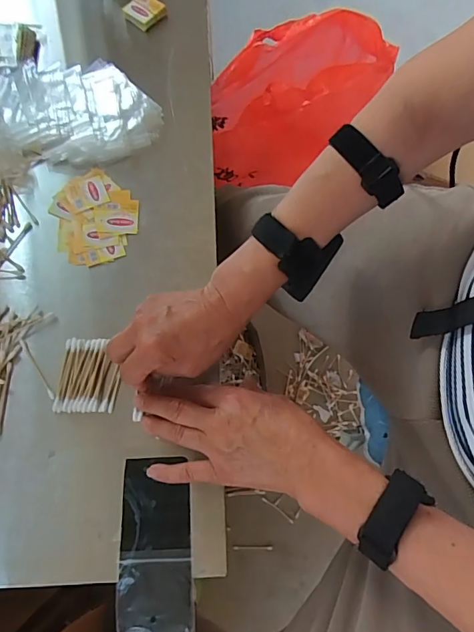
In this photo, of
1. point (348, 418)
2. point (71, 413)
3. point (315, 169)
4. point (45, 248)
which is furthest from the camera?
point (348, 418)

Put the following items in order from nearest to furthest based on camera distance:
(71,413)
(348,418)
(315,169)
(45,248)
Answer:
(315,169)
(71,413)
(45,248)
(348,418)

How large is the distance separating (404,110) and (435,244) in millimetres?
150

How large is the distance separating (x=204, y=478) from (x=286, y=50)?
764 mm

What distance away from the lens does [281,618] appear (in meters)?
0.784

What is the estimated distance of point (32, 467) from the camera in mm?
421

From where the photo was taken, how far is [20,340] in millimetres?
453

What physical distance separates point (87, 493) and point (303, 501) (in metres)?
0.207

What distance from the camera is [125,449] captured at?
0.428 m

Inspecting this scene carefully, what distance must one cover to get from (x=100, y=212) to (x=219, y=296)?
0.208m

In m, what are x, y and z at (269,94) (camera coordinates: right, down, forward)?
(0.059, -0.401, 0.817)

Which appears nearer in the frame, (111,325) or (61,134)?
(111,325)

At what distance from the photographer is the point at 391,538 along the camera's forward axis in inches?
11.54

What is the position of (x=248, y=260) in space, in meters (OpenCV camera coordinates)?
(0.009, -0.046, 0.373)

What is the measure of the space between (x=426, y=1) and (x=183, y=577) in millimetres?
1646

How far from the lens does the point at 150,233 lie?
503 millimetres

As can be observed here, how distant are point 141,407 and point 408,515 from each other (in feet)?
0.806

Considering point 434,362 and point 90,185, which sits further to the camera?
point 90,185

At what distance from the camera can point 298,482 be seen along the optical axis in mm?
340

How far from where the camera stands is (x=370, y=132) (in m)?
0.332

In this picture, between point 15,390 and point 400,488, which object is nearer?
point 400,488

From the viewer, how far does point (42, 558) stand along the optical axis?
0.396 m

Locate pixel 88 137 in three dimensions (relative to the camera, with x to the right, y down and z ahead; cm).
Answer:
(-17.1, -20.5, 51.8)
